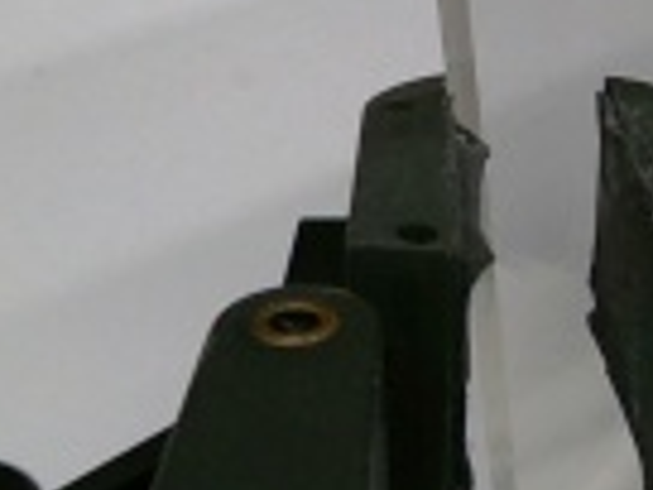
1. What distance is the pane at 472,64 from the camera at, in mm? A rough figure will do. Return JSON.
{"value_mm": 91}
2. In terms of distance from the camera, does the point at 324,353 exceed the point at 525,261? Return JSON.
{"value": false}
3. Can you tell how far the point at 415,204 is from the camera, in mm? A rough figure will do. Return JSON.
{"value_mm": 88}
